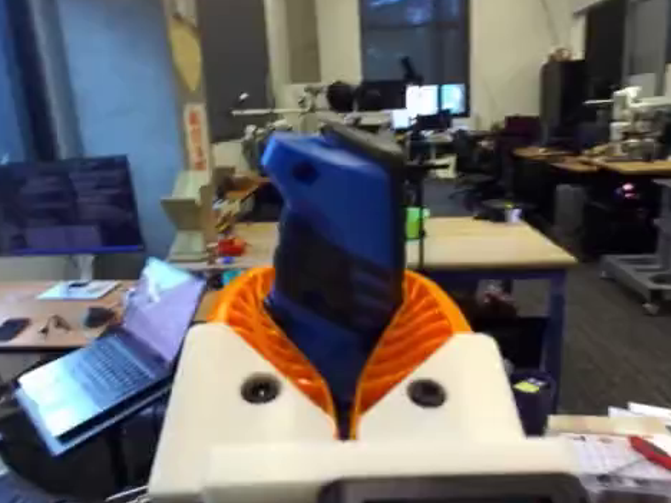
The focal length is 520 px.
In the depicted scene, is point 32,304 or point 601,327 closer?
point 32,304

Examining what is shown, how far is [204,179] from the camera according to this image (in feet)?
8.203

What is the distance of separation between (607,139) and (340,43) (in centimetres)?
376.7

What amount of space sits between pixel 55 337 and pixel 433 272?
57.25 inches

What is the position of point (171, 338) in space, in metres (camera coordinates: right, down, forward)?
(-0.360, 0.192, 1.148)

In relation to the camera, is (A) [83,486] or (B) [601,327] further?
(B) [601,327]

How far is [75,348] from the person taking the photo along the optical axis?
5.027 ft

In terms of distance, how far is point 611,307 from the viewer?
369.6 cm

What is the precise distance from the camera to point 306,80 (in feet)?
23.587

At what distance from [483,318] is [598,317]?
1635mm

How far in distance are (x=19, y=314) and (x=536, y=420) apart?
66.29 inches

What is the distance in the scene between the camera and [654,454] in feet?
2.558

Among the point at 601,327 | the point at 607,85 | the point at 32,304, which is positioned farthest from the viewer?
the point at 607,85

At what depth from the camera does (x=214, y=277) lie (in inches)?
84.64

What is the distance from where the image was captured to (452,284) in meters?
2.755

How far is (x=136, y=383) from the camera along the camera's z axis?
3.583 ft

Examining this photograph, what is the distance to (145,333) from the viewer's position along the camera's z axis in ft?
4.031

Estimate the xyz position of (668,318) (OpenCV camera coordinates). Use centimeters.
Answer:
(218.5, 44.2, 347.8)

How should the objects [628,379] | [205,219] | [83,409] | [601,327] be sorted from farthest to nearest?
[601,327] → [628,379] → [205,219] → [83,409]

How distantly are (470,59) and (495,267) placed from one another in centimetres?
626.2

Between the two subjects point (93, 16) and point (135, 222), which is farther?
point (93, 16)

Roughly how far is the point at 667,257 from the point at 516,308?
1.839 m

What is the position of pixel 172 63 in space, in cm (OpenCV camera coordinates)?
(-95.8, -110.7, 305.2)
